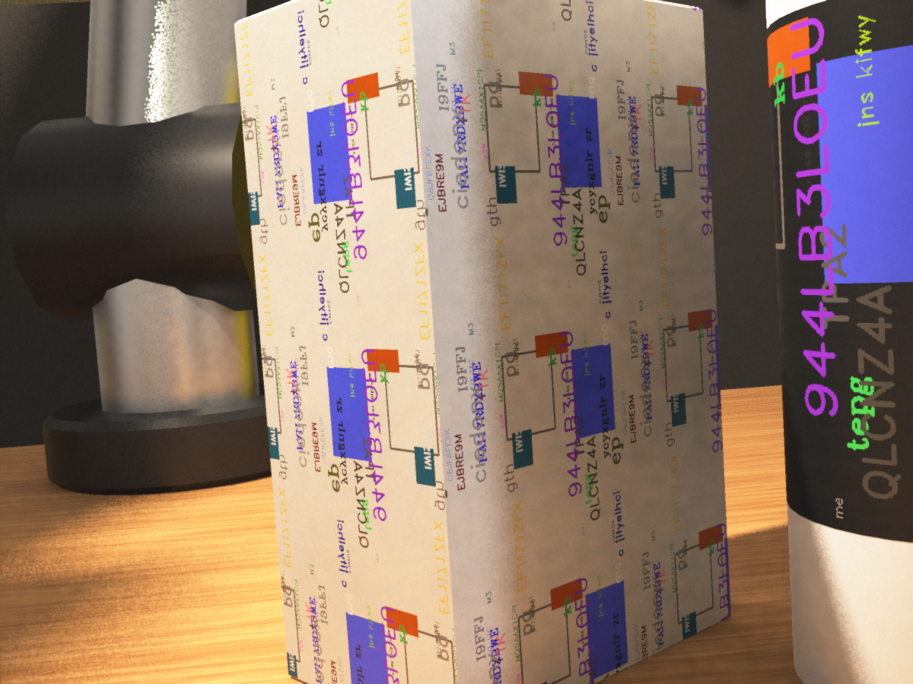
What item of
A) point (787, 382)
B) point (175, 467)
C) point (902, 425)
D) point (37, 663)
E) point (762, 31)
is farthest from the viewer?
point (762, 31)

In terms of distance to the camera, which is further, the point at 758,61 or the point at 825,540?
the point at 758,61

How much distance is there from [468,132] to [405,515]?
0.270 feet

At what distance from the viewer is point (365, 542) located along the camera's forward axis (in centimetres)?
24.4

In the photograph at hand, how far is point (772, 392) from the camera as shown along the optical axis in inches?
27.29

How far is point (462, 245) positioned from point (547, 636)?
0.091 m

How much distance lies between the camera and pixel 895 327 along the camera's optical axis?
0.709 ft

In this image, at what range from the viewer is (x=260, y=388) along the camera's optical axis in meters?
0.602

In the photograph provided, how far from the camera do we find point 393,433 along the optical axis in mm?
233

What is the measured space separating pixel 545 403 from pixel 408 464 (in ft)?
0.114

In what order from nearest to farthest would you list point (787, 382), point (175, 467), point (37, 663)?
point (787, 382) → point (37, 663) → point (175, 467)

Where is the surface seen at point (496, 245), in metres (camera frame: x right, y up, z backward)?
(0.009, 0.021, -0.232)

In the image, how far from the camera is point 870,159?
0.216m

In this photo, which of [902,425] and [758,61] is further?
[758,61]

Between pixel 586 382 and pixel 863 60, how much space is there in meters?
0.090

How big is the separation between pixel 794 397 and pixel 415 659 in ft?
0.334

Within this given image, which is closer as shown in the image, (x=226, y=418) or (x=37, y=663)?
(x=37, y=663)

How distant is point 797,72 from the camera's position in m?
0.230

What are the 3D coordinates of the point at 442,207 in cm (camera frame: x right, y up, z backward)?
(-0.3, 2.7, -22.1)

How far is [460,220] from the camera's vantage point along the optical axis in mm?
224

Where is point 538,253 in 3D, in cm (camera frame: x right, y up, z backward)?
(1.8, 2.0, -24.0)

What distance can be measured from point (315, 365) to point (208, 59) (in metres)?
0.344

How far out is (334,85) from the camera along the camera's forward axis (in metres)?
0.235
